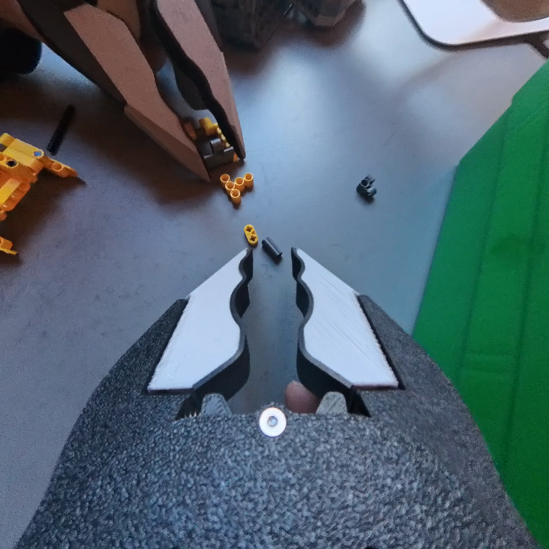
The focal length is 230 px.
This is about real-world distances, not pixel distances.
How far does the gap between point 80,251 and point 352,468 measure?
0.657 feet

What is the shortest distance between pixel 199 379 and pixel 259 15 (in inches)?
12.02

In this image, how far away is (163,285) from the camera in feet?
0.52

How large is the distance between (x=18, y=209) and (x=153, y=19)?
159 mm

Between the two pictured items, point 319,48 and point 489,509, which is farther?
point 319,48

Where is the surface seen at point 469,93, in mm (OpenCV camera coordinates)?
(191, -177, 226)

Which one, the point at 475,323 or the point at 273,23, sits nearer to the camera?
the point at 475,323

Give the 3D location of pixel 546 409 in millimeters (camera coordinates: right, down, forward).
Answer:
(72, 36, 61)

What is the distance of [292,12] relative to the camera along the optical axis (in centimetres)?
25.0

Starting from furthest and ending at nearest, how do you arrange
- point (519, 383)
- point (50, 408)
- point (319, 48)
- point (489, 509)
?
point (319, 48), point (50, 408), point (519, 383), point (489, 509)

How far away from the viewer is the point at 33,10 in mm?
109

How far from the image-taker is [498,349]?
84 mm

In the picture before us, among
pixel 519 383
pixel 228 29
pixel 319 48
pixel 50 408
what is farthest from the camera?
pixel 319 48

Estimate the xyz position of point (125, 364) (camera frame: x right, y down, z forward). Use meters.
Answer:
(-0.044, 0.026, 0.068)

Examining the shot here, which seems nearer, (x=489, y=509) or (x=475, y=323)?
(x=489, y=509)

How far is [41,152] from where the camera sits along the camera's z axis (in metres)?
0.16

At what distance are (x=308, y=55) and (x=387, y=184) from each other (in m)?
0.16

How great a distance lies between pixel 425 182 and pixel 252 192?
0.14 metres

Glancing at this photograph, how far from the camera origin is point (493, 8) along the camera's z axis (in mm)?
180

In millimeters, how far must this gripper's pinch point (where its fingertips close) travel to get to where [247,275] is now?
48

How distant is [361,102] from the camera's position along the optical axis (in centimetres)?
21.6

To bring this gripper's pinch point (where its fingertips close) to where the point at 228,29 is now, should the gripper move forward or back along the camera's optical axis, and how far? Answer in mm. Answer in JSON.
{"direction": "forward", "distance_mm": 60}

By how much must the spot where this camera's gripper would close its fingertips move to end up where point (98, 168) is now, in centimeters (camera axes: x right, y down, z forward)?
(-13.9, -7.0, 3.0)

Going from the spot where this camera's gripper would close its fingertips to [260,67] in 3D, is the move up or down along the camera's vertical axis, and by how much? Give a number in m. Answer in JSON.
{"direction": "up", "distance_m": 0.187}

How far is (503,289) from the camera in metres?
0.09

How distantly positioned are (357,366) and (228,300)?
0.172 ft

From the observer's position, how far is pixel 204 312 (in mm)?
87
